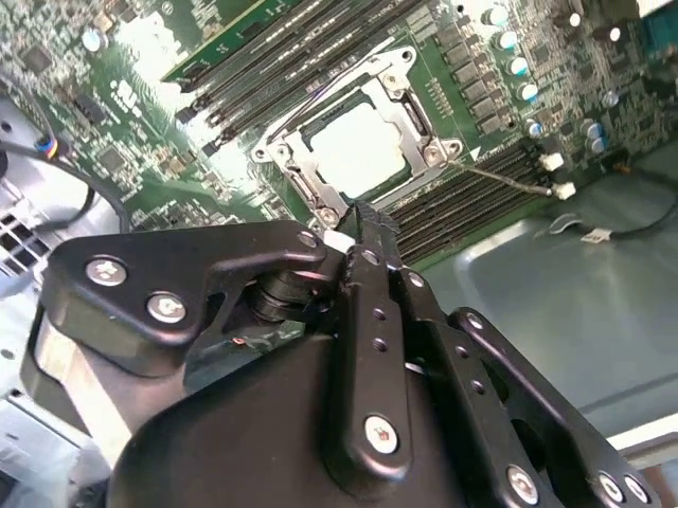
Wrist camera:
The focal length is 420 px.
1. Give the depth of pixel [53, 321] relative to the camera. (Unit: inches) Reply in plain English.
In this image, the depth of pixel [53, 321] is roughly 2.6 in.
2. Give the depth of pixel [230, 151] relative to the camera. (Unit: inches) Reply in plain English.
In this image, the depth of pixel [230, 151] is roughly 9.4 in.
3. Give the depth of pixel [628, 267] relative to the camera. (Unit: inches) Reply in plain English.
In this image, the depth of pixel [628, 267] is roughly 7.6 in.
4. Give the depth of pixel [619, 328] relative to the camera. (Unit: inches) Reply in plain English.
In this image, the depth of pixel [619, 328] is roughly 6.7 in.
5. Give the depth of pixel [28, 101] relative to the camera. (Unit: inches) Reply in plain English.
In this image, the depth of pixel [28, 101] is roughly 8.8 in.
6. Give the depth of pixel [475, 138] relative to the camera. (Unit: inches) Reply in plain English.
In this image, the depth of pixel [475, 138] is roughly 9.2 in.
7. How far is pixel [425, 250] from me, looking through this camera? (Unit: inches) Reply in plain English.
The distance from the camera to pixel [425, 250] is 10.5 in.
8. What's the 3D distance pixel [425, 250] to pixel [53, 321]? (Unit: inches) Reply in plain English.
Going straight from pixel [425, 250] to pixel [53, 321] covers 8.8 in.
